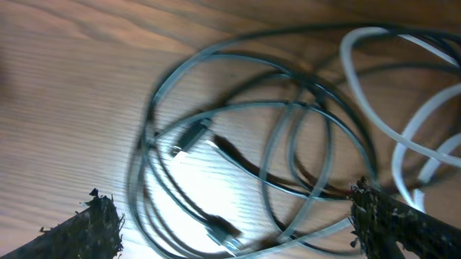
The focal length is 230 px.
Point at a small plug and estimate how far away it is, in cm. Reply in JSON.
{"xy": [223, 232], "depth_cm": 20.1}
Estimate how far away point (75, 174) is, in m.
0.204
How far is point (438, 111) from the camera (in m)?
0.183
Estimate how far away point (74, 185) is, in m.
0.205
